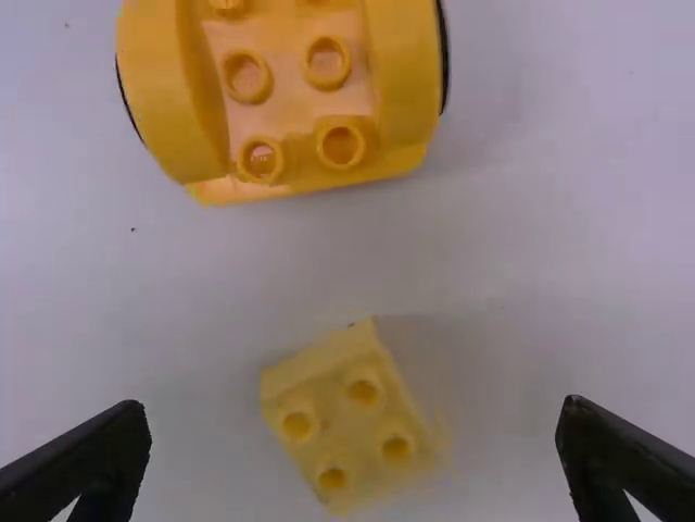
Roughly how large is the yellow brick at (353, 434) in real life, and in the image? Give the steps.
Real size ≈ 4.0 cm
Edges: (308, 348), (384, 492)
Size in pixels = √((384 − 308)² + (492 − 348)²) = 163 px
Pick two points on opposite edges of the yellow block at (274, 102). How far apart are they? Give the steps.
Real size ≈ 5.6 cm
Edges: (128, 102), (441, 102)
Size in pixels = 441 − 128 = 313 px
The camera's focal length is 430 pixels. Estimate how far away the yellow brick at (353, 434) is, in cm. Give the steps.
Distance = focal length × real size ÷ size in pixels = 430 × 4.0 ÷ 163 = 10.6 cm
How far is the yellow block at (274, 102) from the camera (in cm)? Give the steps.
Distance = focal length × real size ÷ size in pixels = 430 × 5.6 ÷ 313 = 7.7 cm
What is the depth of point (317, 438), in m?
0.10
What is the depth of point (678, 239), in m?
0.11
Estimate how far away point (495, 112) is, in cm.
10.4
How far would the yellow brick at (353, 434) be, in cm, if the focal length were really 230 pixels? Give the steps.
Distance = focal length × real size ÷ size in pixels = 230 × 4.0 ÷ 163 = 5.6 cm
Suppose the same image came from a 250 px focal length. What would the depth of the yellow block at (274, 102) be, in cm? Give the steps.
Distance = focal length × real size ÷ size in pixels = 250 × 5.6 ÷ 313 = 4.5 cm
